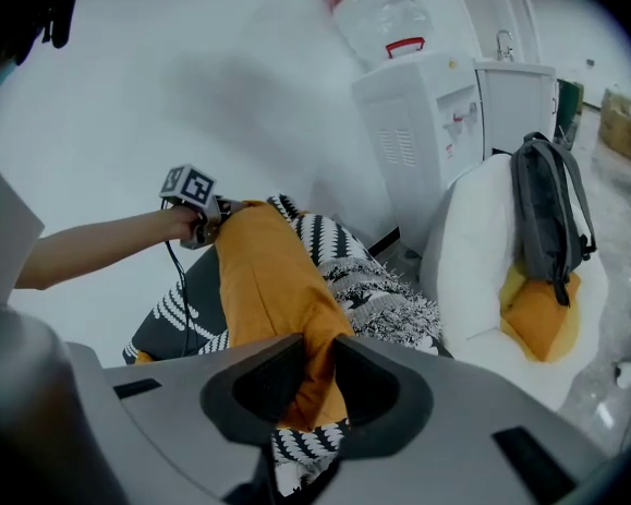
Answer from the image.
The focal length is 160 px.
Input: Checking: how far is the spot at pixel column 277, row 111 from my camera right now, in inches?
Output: 16.1
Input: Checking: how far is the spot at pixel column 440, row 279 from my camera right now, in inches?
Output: 12.8
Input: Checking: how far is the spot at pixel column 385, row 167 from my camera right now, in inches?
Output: 22.2
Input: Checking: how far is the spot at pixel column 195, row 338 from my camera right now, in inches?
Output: 25.4
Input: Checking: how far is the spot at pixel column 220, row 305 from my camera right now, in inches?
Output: 23.9
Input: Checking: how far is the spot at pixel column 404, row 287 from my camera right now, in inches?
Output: 10.5
